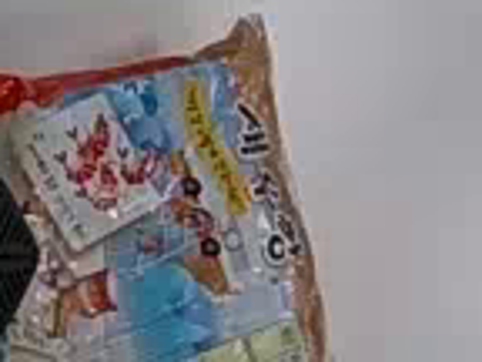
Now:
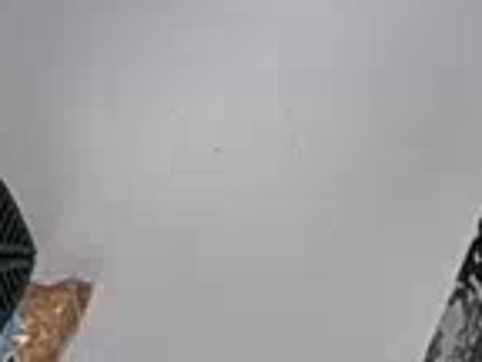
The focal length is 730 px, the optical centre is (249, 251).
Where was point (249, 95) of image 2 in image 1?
[370, 75]
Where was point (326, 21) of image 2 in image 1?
[417, 0]
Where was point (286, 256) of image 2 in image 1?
[416, 213]
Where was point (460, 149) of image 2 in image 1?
out of view
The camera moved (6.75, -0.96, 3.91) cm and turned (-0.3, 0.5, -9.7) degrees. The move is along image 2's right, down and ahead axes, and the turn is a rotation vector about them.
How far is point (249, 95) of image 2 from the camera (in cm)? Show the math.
Same point in image 1: (370, 75)
Lens distortion: small
Without the rotation = (370, 75) rotated by (0.3, -0.5, 9.7) degrees = (392, 94)
Parallax in x = 392 - 249 = 143 px
Pixels from centre = 392 - 249 = 143 px
Depth = (focal length * move right - pixels from centre * move ahead) / parallax = (730 * 6.75 - 143 * 3.91) / 143 = (4927.5 - 559.13) / 143 = 4368.37 / 143 = 30.5 cm
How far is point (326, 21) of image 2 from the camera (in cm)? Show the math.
Same point in image 1: (417, 0)
Lens distortion: small
Without the rotation = (417, 0) rotated by (0.3, -0.5, 9.7) degrees = (451, 28)
Parallax in x = 451 - 326 = 125 px
Pixels from centre = 451 - 249 = 202 px
Depth = (focal length * move right - pixels from centre * move ahead) / parallax = (730 * 6.75 - 202 * 3.91) / 125 = (4927.5 - 789.82) / 125 = 4137.68 / 125 = 33.1 cm
